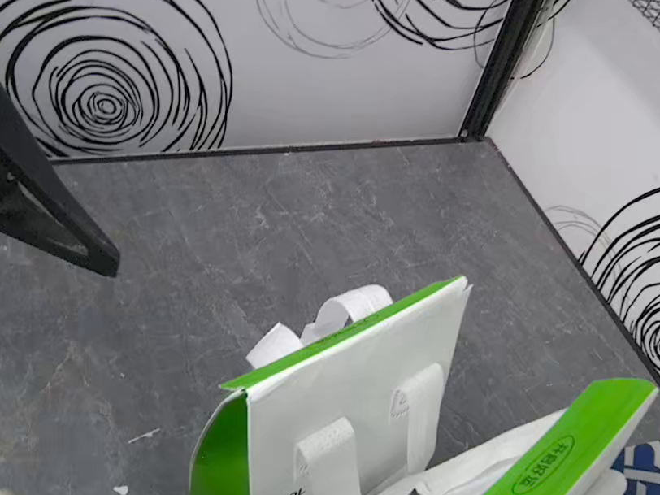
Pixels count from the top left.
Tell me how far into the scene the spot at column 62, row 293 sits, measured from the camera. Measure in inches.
20.7
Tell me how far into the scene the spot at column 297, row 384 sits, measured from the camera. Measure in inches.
8.2
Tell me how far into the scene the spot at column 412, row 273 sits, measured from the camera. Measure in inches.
24.8
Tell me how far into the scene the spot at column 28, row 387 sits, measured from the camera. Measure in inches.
18.2
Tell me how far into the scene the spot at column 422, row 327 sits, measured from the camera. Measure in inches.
9.6
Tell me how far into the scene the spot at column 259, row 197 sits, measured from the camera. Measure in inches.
26.1
